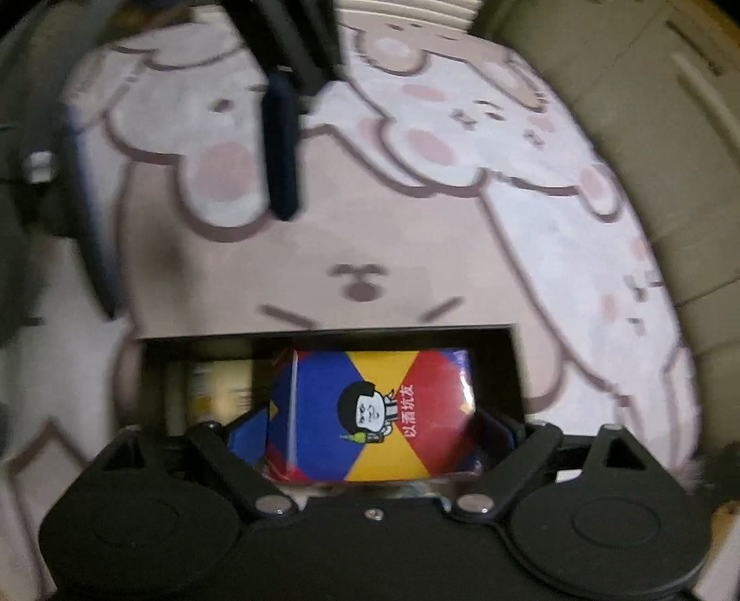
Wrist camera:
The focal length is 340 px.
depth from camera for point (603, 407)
25.1 centimetres or so.
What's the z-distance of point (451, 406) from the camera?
Close to 13.7 centimetres.
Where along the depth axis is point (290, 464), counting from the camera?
Estimated at 11.4 centimetres.
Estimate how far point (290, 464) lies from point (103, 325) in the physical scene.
~16.4 centimetres
